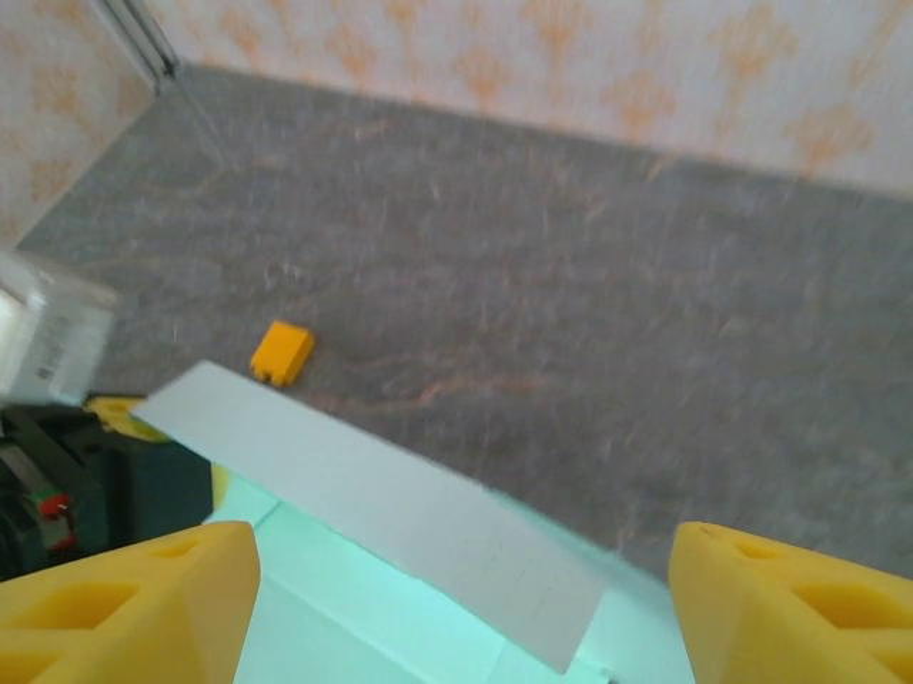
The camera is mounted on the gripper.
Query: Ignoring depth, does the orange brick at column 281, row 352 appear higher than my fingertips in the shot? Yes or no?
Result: Yes
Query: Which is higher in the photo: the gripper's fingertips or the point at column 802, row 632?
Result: The gripper's fingertips
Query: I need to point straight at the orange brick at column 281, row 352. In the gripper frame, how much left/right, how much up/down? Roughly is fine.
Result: Left 134 mm, down 118 mm
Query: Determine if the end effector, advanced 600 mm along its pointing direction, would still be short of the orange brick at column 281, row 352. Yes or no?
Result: No
